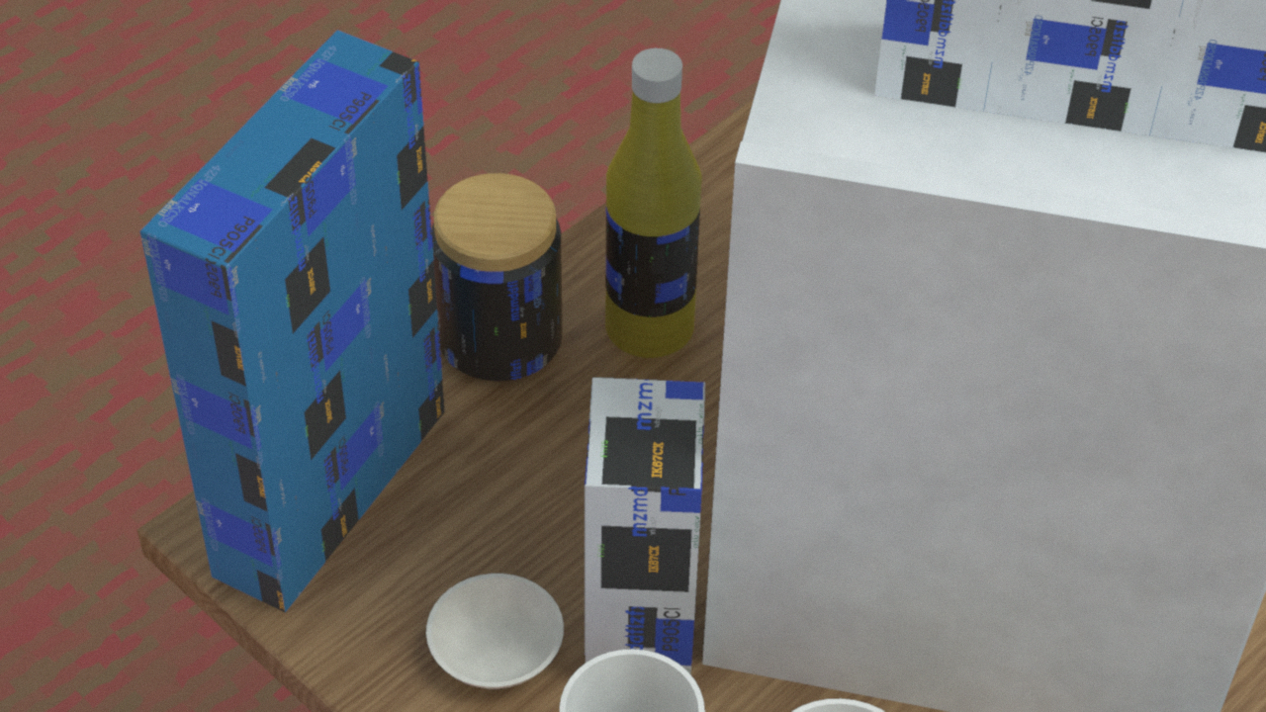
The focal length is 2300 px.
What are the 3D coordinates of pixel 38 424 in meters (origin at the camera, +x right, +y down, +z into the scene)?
(-0.691, 0.080, 2.675)

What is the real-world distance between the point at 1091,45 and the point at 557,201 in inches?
75.22

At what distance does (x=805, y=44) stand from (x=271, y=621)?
509mm

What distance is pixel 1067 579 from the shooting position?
1.236 meters

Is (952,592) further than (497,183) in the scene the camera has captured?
No

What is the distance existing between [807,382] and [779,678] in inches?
10.55

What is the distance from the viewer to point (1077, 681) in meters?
1.301

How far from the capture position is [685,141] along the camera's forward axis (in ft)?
4.675

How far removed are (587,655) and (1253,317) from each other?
1.501 feet

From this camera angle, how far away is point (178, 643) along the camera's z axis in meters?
2.476

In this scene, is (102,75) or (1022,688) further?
(102,75)

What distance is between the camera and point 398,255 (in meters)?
1.342

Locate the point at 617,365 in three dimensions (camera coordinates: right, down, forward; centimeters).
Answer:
(-1.0, 0.6, 152.6)

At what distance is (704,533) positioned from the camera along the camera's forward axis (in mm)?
1435

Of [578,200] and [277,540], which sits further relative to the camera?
[578,200]

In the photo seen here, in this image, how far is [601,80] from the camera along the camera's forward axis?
308.4 cm

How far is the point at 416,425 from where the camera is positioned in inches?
57.59
